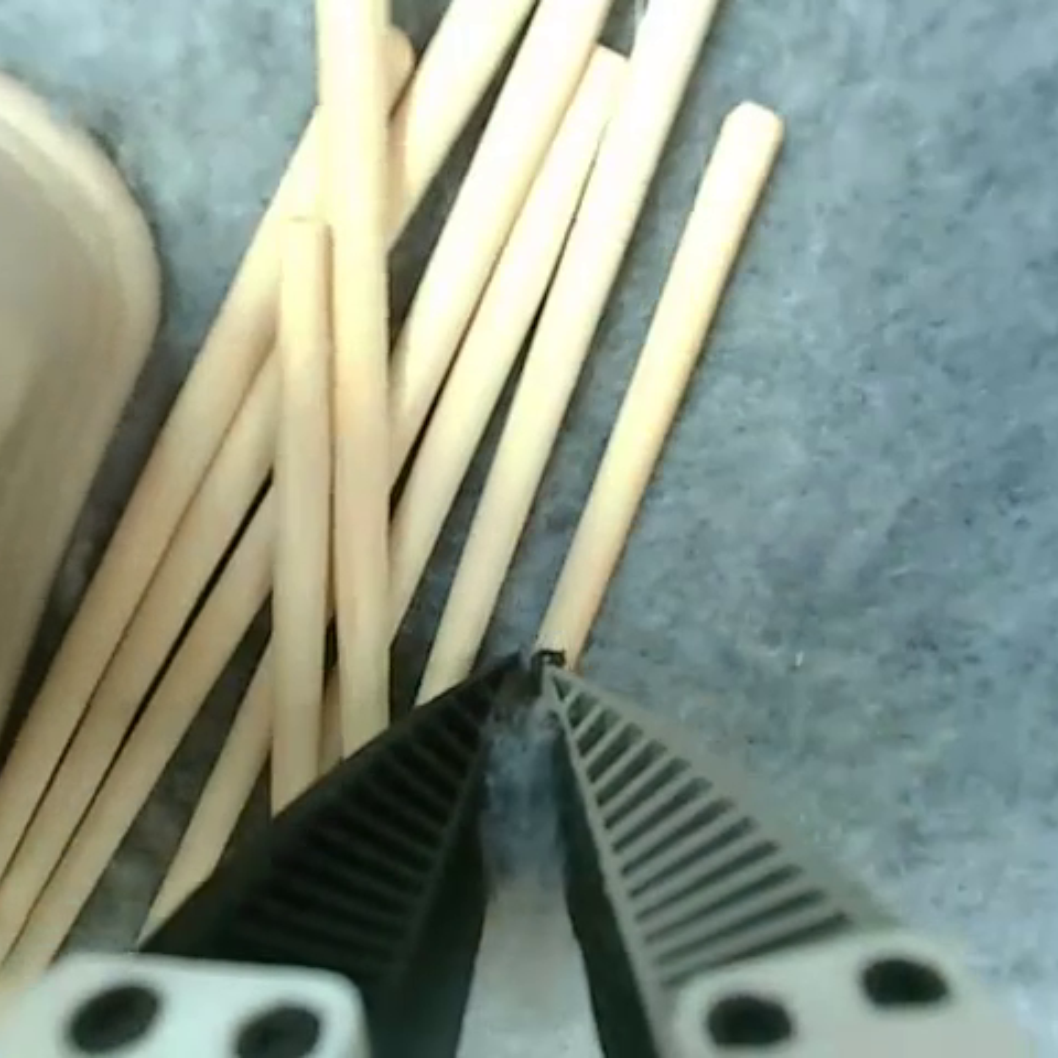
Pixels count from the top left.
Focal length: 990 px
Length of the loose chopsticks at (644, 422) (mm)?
In the real world, the longest dimension of the loose chopsticks at (644, 422) is about 68 millimeters.
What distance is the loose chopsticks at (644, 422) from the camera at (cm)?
The distance between the lens and the loose chopsticks at (644, 422) is 11 centimeters.
